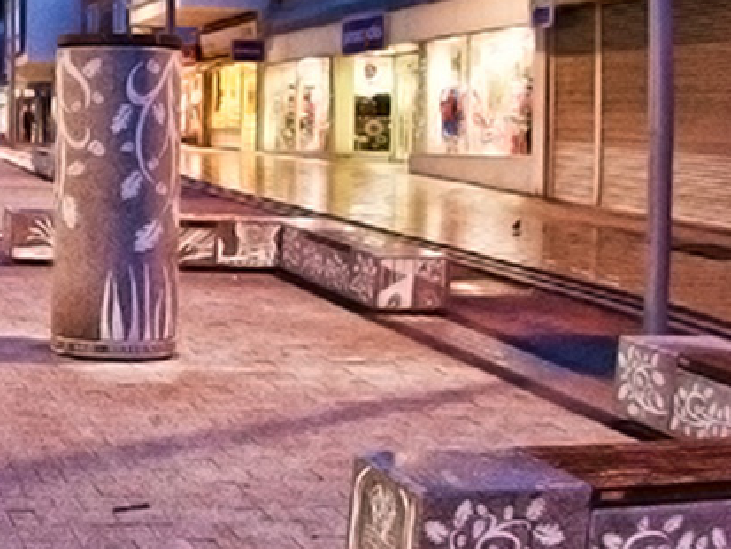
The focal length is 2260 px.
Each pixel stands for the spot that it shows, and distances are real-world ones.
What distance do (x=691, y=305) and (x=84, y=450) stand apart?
8289mm

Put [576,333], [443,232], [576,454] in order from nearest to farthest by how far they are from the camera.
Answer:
1. [576,454]
2. [576,333]
3. [443,232]

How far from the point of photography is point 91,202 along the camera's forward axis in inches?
440

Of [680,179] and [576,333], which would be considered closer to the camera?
[576,333]

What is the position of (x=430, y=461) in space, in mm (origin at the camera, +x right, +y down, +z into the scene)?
(162, 492, 6147)

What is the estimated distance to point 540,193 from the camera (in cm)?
3060

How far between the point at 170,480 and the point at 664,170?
4280 mm

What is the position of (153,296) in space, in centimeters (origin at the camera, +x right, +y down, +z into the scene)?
(-104, 11, 1125)

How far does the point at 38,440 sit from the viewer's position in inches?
342

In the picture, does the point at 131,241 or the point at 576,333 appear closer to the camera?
the point at 131,241

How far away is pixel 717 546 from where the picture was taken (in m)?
6.26

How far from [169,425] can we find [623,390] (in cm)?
203

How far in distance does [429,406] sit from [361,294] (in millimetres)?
4392

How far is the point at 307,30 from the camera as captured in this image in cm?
4280

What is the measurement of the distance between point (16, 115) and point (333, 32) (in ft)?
87.6

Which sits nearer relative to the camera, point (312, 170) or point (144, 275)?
point (144, 275)

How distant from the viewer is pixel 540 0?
27.1 meters

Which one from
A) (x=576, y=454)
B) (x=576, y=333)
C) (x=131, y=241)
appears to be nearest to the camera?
(x=576, y=454)

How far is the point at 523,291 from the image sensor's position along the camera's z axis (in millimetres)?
16647

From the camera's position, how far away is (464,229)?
936 inches

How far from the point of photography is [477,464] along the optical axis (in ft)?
20.1

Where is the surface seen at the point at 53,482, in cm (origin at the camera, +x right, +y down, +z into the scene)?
(-106, 72, 776)

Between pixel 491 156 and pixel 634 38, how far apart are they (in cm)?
619
